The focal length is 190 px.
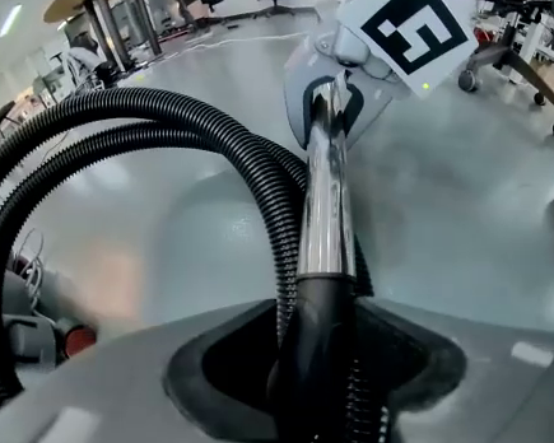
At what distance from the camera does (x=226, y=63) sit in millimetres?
561

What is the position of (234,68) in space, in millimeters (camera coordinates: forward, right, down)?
(504, -150, -473)

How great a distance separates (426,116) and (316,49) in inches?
11.40

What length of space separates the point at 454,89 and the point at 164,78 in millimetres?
1000

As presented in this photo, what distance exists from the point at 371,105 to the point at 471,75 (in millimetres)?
506

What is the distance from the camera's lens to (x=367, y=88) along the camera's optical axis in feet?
0.47

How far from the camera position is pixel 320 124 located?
175mm

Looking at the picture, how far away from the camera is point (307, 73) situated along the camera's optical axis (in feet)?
0.48

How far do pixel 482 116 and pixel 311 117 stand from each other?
0.44m

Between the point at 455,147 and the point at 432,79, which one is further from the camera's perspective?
the point at 455,147

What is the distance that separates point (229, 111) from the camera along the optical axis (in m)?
0.34

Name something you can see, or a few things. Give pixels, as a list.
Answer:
- black cuff (316, 322)

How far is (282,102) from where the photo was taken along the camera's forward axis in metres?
0.34

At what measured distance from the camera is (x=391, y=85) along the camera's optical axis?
5.27 inches

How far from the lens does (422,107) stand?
28.1 cm

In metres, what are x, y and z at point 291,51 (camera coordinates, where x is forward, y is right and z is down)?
(0.540, 0.026, -0.601)
